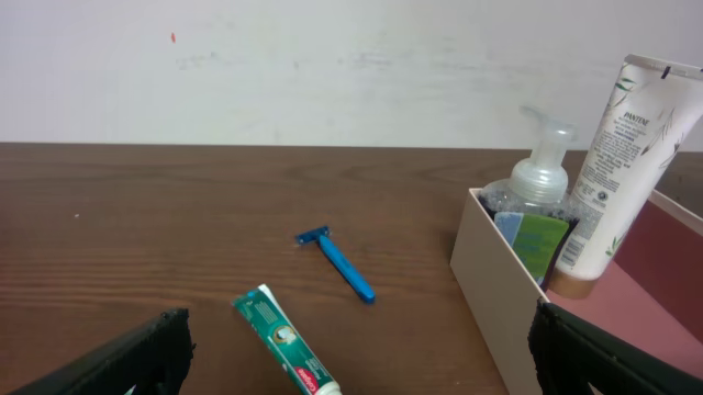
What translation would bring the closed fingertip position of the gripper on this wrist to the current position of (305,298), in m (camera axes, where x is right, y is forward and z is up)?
(-0.042, 0.229, -0.058)

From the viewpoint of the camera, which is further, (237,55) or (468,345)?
(237,55)

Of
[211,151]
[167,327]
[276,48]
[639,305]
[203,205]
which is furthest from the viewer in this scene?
[211,151]

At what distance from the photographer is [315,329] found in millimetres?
297

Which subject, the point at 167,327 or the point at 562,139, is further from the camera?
the point at 562,139

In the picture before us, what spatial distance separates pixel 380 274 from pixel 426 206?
148 millimetres

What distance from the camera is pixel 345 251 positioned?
384 millimetres

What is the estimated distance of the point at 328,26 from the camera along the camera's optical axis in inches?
20.44

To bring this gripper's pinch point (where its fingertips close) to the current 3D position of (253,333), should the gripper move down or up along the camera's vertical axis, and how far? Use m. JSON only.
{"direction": "down", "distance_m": 0.077}

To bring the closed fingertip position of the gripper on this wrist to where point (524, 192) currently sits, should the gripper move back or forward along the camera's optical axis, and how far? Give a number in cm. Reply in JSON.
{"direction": "forward", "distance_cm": 18.6}

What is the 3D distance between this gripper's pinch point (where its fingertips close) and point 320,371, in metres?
0.17

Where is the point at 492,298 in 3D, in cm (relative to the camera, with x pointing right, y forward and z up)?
(10.9, 27.8, -7.9)

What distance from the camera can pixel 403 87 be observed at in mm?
575

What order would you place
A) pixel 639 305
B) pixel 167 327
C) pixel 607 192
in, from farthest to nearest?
pixel 639 305, pixel 607 192, pixel 167 327

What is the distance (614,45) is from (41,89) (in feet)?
2.94

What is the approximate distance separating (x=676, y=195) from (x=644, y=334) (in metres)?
0.34

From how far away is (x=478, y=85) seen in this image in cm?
58.2

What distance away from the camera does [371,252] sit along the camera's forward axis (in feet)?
1.26

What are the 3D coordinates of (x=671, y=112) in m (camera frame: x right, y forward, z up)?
(0.220, 0.244, 0.059)

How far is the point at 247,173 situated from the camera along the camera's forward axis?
524mm

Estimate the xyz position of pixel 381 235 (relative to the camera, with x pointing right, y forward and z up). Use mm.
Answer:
(33, 412, -43)

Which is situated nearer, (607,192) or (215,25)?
(607,192)

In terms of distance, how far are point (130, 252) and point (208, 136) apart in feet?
0.92

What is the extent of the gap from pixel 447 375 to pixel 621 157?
8.43 inches

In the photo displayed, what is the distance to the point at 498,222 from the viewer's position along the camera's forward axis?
29.3 centimetres

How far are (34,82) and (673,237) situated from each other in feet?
2.71

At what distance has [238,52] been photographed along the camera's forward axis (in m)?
0.53
